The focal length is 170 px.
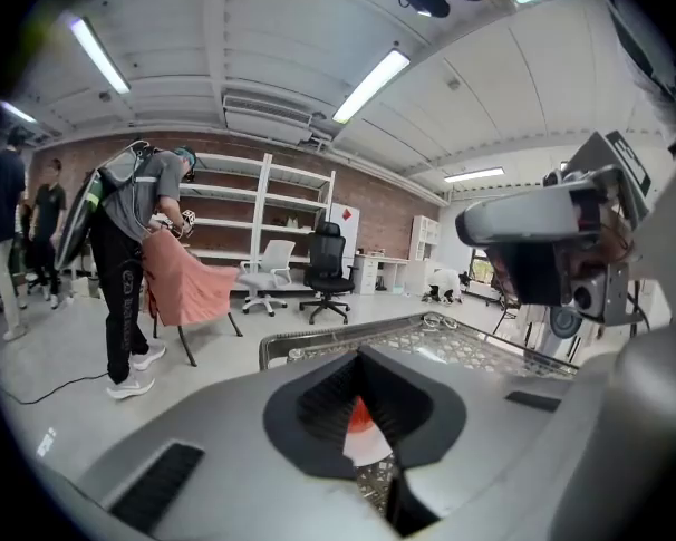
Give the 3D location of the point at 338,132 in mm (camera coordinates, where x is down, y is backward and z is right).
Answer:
(-2185, -2204, -24)

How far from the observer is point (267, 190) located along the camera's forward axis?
2312mm

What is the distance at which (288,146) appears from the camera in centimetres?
224.5

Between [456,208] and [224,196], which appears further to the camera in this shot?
[456,208]

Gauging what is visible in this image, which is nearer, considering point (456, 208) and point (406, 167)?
point (406, 167)

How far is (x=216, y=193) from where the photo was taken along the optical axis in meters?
1.78

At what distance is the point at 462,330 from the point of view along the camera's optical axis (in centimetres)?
42.3

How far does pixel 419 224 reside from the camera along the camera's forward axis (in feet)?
11.98

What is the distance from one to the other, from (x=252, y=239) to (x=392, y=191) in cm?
300.8

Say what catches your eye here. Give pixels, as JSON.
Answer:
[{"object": "apple", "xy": [360, 414]}, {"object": "plate", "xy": [369, 445]}]

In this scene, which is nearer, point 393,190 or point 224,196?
point 224,196

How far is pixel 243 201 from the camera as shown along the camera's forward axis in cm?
217.4

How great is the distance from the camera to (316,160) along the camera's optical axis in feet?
8.42

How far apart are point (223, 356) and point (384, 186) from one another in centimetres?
375.9

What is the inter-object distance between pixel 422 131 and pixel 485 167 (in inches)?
63.13

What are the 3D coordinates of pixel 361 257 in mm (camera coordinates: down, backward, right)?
(-224, -2757, 399)

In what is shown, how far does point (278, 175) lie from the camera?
6.971ft

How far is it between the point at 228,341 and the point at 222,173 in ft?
7.46
